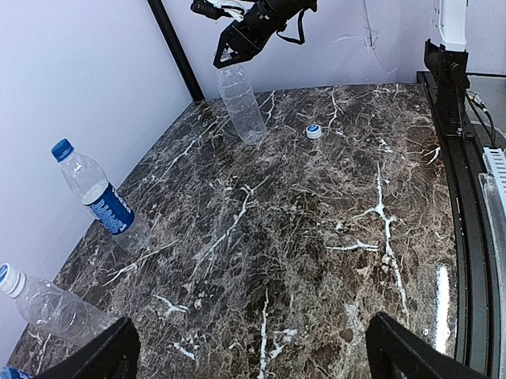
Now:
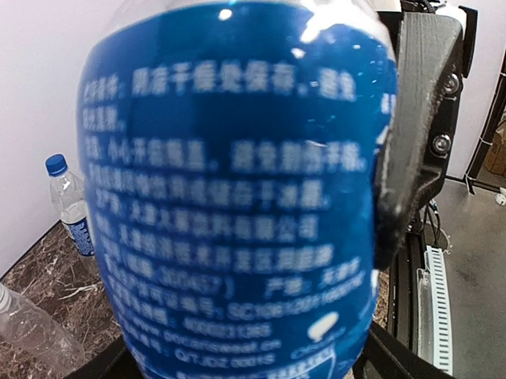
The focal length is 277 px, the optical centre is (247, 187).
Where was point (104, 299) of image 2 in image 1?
[144, 275]
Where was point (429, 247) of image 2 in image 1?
[486, 149]
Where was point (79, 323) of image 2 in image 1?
[122, 304]
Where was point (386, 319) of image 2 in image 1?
[454, 237]
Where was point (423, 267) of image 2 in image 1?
[485, 171]
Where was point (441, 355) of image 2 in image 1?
out of view
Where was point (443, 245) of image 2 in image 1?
[502, 144]
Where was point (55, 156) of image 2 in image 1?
[59, 142]
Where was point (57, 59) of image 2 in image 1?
[54, 64]
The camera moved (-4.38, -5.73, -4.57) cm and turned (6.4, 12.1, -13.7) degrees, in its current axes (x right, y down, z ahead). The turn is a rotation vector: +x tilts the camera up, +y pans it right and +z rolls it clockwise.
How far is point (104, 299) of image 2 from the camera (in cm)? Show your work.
In image 1: (144, 275)
Lens distortion: too large to triangulate
Estimated depth ≈ 40.3 cm
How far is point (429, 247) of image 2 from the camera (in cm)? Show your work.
In image 1: (486, 149)
Lens distortion: too large to triangulate
Estimated depth ≈ 49.1 cm
